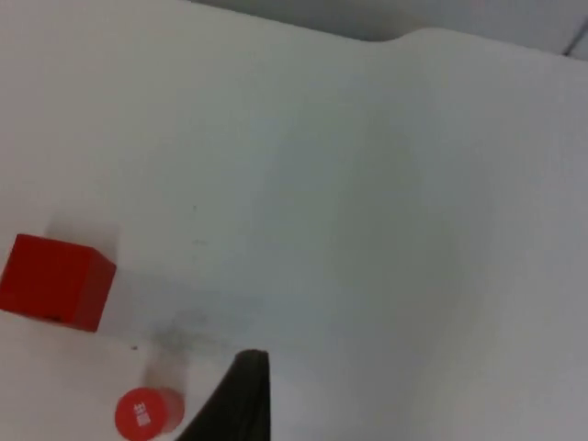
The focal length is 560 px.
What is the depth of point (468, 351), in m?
0.386
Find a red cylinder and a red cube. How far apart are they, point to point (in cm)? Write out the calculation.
Red cylinder: pixel (146, 413), depth: about 31.0 cm
Red cube: pixel (55, 280), depth: about 34.4 cm
Difference in the image plane: about 9.6 cm
Depth difference = 34.4 - 31.0 = 3.4 cm
Distance = sqrt(difference in the image plane^2 + depth difference^2) = sqrt(9.6^2 + 3.4^2) = 10.2 cm
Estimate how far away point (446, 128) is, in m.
0.443
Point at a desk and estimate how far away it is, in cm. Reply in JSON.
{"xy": [367, 184], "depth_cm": 42.6}
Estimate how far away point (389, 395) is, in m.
0.376
